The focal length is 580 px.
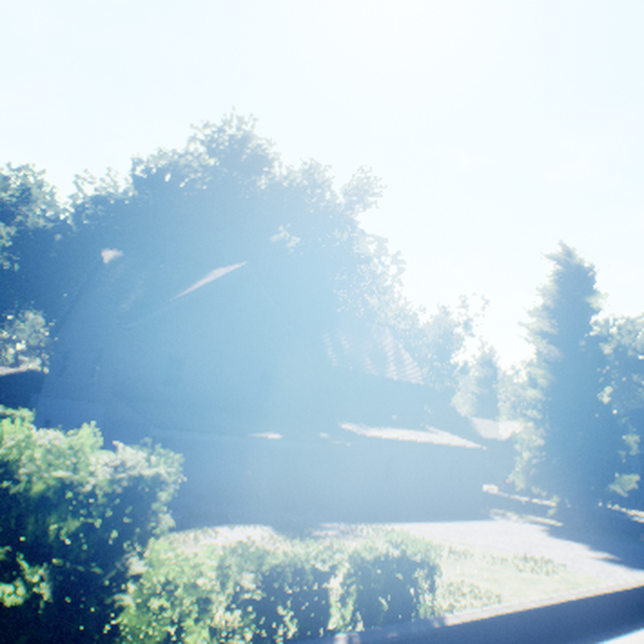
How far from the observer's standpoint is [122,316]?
27.6 metres

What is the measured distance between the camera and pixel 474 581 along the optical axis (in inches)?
664

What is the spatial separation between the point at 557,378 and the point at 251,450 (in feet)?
57.2

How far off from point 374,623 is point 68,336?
28.6 meters

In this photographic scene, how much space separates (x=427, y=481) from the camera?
31.8 meters

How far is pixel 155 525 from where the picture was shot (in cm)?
910

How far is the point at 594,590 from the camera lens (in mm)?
13220

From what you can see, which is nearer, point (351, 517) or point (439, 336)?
point (351, 517)

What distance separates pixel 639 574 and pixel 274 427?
51.7 feet

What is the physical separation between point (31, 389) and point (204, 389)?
117ft

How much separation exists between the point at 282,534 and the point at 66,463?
13.8 m

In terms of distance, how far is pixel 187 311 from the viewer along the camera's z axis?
2932 cm

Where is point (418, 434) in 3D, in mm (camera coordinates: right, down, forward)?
(5625, 6180, 33421)

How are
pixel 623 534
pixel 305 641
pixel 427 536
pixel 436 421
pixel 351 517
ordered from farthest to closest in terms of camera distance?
1. pixel 436 421
2. pixel 623 534
3. pixel 351 517
4. pixel 427 536
5. pixel 305 641

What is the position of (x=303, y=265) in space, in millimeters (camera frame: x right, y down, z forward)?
(-1089, -4249, 42571)

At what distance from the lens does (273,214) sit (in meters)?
47.9

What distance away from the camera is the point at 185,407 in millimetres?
27841

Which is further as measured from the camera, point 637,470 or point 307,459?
point 637,470

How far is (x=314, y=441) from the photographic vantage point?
1074 inches

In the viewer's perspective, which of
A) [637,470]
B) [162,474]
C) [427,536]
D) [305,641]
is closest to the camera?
[305,641]

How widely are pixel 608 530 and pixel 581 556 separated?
10426 millimetres

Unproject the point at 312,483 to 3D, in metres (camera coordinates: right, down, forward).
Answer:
(-0.20, 7.91, 30.84)

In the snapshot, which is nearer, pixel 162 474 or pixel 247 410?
pixel 162 474
